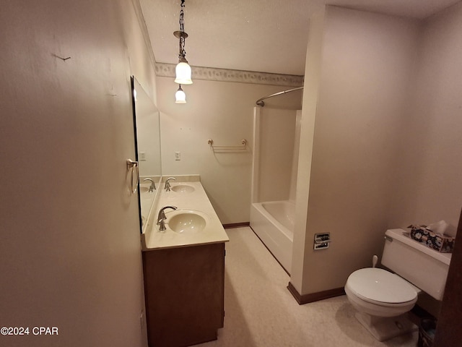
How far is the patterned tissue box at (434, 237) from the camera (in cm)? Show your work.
Edges: (408, 226), (453, 245)
Real span ≈ 34.7 cm
Span in pixels = √((453 - 408)² + (245 - 226)²) = 49 px
Focal length ≈ 200 px
Depth = focal length × real span / span in pixels = 200 × 34.7 / 49 = 141.6 cm
